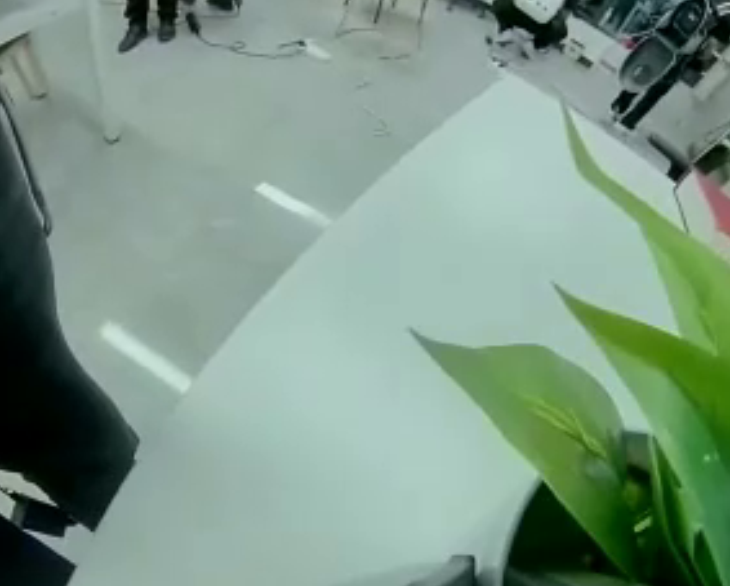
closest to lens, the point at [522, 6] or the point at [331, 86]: point at [331, 86]
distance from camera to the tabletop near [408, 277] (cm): 28.5
